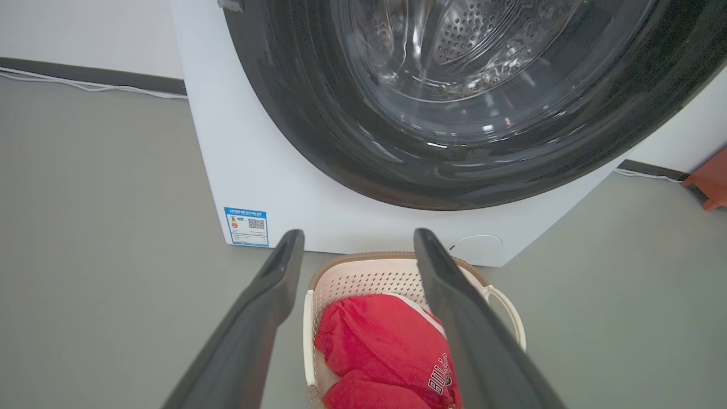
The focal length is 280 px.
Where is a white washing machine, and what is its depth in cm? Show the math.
Location: (400, 115)
Endpoints: (197, 133), (649, 133)
Size in the image = 649 - 197 = 452 px
True size ≈ 54.4 cm
Distance from the camera = focal length * true size / size in the image = 280 * 54.4 / 452 = 33.7 cm
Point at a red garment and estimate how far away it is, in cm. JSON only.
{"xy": [379, 342], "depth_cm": 42.0}
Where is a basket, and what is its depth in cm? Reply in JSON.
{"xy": [367, 273], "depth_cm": 45.6}
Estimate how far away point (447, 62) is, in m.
0.328
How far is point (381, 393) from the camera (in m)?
0.366
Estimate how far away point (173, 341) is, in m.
0.427
